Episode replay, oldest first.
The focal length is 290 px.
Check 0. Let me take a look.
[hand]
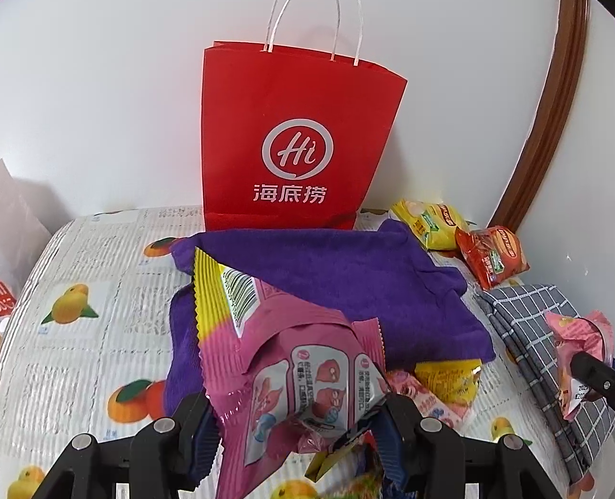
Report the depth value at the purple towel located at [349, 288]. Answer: approx. 373 millimeters
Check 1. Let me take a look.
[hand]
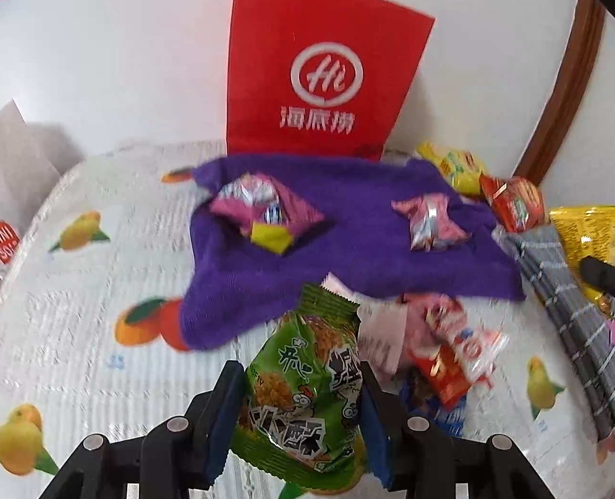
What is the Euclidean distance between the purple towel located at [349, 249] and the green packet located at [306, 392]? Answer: approx. 217 millimeters
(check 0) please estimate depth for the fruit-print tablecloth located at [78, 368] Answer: approx. 211 millimeters
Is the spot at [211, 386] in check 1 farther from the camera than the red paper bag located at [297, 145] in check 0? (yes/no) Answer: no
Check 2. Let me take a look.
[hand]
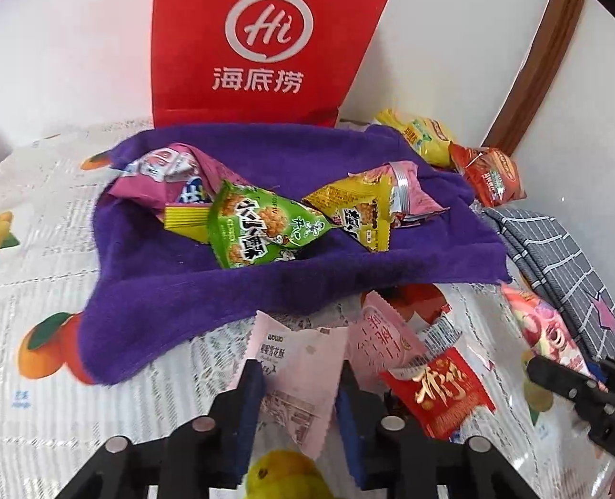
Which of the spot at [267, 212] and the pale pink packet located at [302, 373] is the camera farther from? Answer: the spot at [267, 212]
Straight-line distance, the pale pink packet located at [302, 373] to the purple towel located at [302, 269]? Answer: approx. 73 millimeters
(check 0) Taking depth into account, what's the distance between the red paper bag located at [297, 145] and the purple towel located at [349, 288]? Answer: approx. 190 millimeters
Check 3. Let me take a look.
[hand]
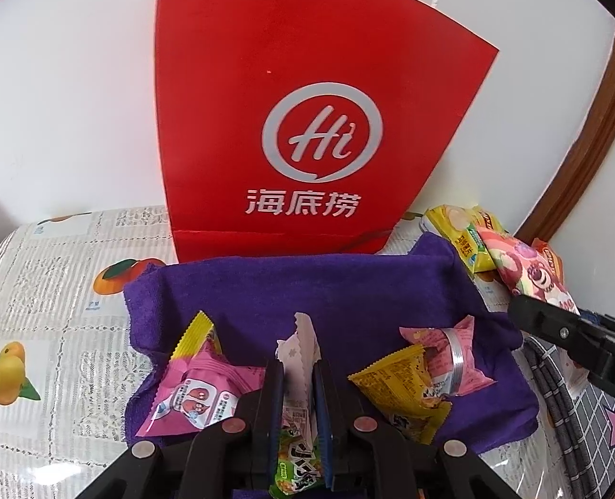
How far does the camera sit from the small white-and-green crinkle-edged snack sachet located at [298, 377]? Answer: approx. 104 millimeters
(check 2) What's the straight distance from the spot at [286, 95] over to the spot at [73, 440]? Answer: approx. 357 millimeters
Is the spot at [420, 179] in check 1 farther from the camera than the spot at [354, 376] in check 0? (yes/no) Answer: yes
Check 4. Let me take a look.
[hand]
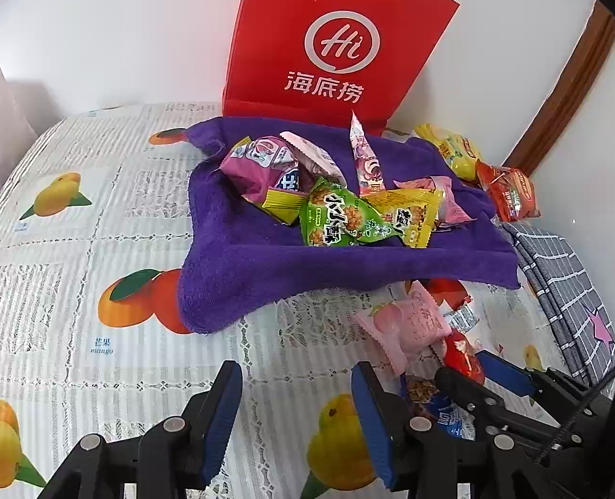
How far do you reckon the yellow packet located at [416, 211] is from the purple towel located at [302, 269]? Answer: approx. 133 millimeters
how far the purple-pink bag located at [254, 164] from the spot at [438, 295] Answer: approx. 198 millimeters
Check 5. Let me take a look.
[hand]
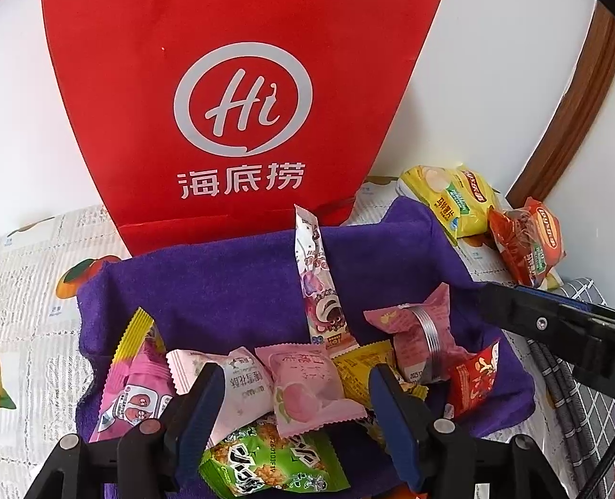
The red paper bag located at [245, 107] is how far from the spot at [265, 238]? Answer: approx. 115 millimeters
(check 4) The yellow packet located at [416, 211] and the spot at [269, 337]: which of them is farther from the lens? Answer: the yellow packet located at [416, 211]
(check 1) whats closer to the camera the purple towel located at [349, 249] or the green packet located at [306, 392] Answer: the green packet
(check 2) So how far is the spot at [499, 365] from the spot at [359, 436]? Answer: approx. 200 millimeters
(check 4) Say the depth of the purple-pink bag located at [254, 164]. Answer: approx. 209 millimeters
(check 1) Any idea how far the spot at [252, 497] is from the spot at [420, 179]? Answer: approx. 437 millimeters
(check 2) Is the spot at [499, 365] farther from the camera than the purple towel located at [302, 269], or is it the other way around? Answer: the spot at [499, 365]
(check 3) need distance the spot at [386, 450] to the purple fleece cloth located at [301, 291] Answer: approx. 211 millimeters
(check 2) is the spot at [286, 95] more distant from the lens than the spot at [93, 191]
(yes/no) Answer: yes
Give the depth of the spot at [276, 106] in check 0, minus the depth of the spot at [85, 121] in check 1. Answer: -66 millimeters
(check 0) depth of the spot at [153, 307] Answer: approx. 298 millimeters
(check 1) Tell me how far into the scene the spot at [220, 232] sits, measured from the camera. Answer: approx. 239 millimeters
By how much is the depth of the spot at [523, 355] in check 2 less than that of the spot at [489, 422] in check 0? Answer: 31 millimeters
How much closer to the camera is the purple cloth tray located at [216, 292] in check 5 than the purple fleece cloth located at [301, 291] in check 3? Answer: 37 millimeters
